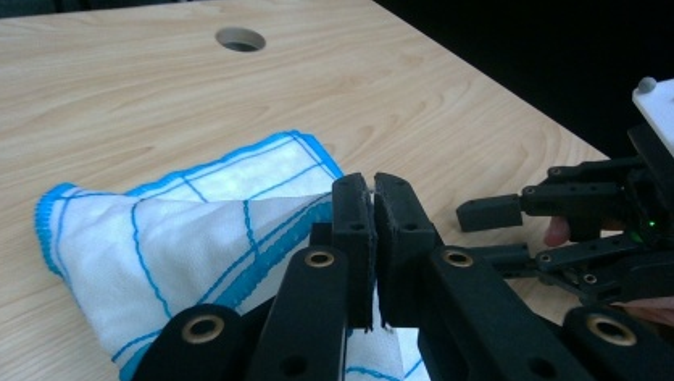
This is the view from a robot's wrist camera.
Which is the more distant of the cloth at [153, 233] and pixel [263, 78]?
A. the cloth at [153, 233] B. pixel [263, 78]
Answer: B. pixel [263, 78]
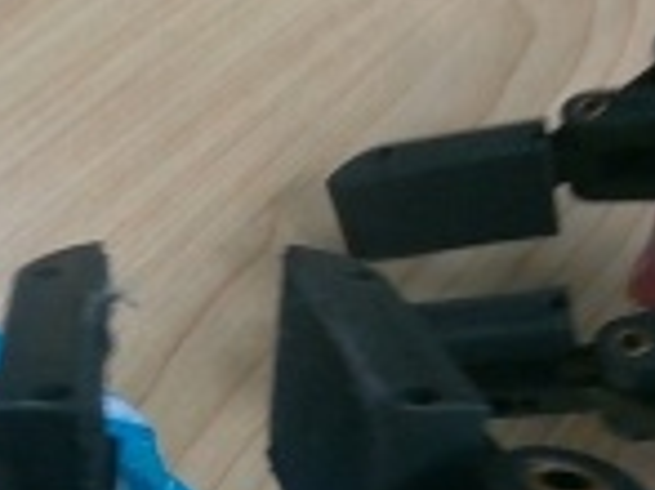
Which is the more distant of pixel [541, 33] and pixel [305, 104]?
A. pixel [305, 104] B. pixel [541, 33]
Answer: B. pixel [541, 33]
